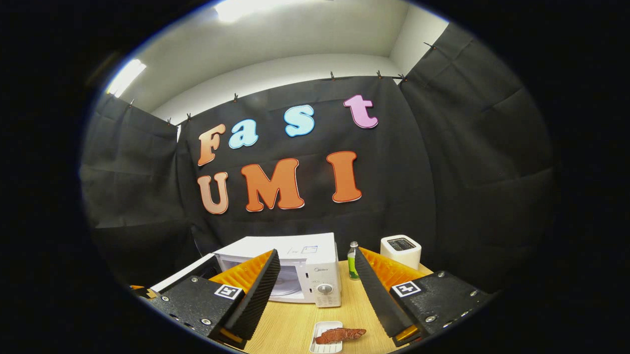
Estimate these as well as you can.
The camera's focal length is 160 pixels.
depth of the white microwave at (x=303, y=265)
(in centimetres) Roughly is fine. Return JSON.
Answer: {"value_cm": 37}
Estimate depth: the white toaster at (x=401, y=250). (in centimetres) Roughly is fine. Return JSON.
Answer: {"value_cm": 44}
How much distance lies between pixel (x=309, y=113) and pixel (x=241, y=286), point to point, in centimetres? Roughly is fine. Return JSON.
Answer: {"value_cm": 100}
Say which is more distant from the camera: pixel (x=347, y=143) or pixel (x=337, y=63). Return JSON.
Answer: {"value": "pixel (x=337, y=63)"}
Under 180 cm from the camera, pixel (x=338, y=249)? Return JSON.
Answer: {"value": true}
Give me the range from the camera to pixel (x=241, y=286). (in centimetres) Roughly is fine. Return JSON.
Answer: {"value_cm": 8}
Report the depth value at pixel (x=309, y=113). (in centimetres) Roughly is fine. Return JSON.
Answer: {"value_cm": 92}
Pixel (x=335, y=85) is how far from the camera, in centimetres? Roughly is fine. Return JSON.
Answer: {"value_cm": 95}
